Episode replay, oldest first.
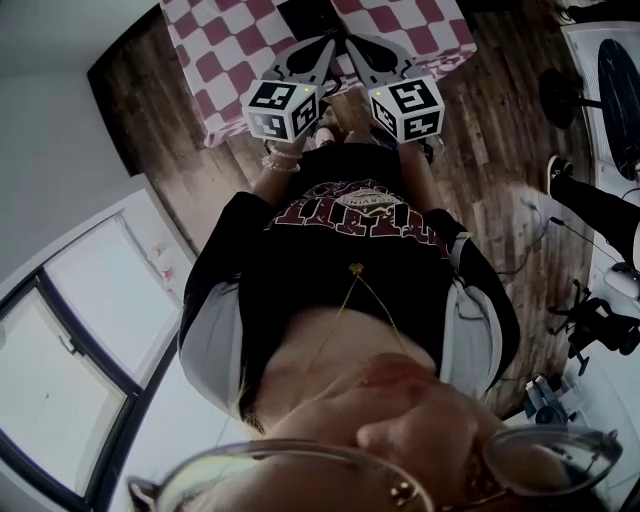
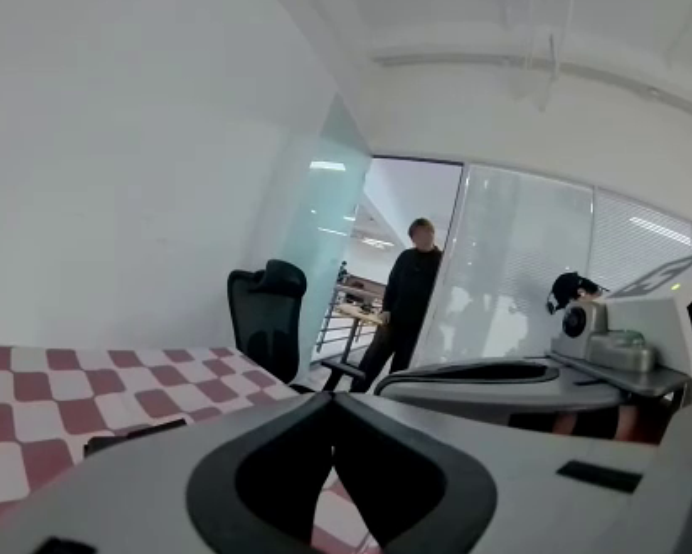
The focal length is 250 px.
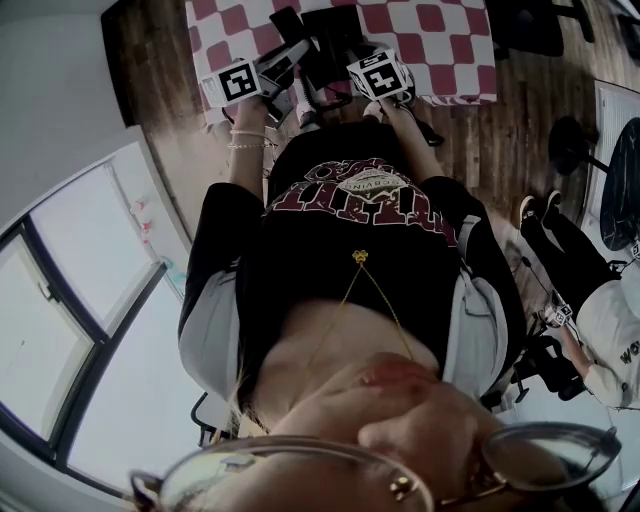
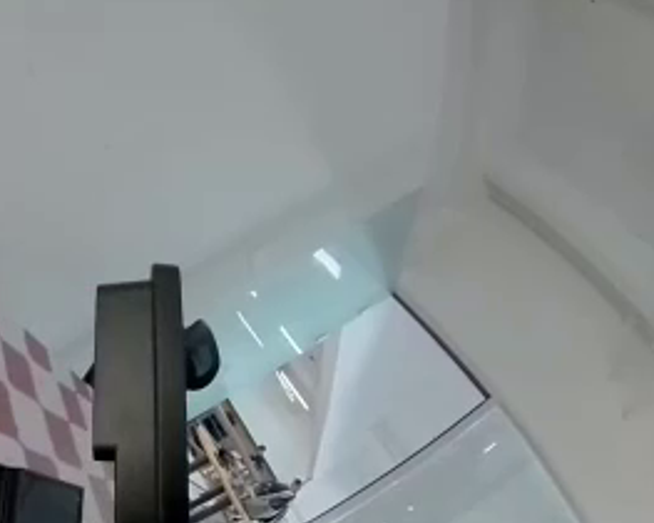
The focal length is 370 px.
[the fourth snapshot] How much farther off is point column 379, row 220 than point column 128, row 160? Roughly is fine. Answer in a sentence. Depth difference is 1.02 m.
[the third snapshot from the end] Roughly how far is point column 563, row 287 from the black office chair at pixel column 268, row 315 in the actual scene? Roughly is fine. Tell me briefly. 1.56 m
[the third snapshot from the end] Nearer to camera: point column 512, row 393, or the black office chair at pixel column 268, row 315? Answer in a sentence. That would be point column 512, row 393.
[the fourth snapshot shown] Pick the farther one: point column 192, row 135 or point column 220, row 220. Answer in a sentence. Point column 220, row 220 is more distant.
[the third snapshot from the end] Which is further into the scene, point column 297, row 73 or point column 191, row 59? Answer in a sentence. Point column 297, row 73 is farther.
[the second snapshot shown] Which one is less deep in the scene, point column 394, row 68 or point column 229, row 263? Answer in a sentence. That would be point column 229, row 263.
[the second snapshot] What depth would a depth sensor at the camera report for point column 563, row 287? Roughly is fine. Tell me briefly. Estimated at 1.16 m.
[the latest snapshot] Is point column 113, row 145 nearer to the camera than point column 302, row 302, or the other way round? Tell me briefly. Going with point column 113, row 145.
